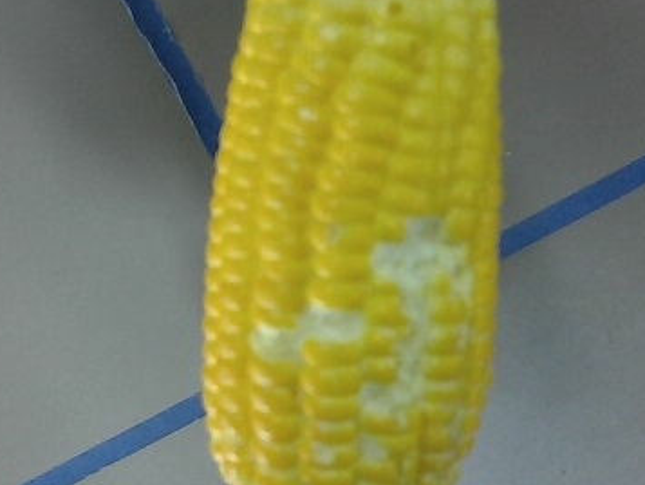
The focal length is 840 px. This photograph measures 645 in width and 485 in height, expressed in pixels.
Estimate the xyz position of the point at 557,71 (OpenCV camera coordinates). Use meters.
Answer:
(0.083, -0.061, 0.303)

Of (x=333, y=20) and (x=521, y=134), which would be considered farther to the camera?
(x=521, y=134)

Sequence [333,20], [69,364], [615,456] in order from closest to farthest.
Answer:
1. [333,20]
2. [69,364]
3. [615,456]

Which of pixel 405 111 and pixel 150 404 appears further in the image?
pixel 150 404

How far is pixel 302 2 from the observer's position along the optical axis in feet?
0.383

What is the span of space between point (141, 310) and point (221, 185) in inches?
7.65

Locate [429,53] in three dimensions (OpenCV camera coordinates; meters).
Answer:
(0.015, -0.026, 0.116)

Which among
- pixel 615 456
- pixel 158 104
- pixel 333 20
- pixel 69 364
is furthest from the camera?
pixel 615 456

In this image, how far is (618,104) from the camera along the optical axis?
1.009 ft

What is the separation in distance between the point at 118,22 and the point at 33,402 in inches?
5.82

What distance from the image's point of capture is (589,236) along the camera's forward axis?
31.9 cm

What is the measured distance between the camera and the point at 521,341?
328 millimetres

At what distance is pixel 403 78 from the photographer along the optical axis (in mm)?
115

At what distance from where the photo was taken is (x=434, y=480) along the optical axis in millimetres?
129

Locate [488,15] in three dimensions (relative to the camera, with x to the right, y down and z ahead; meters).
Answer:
(0.024, -0.033, 0.122)

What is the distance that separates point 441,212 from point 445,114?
14mm

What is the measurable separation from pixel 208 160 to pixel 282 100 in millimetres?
185

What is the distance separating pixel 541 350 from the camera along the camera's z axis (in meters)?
0.330

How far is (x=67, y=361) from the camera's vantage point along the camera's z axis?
1.035ft

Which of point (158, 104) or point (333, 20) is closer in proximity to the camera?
point (333, 20)

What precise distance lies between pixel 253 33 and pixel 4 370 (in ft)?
0.773

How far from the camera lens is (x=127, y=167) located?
0.299 metres

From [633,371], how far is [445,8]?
0.256m
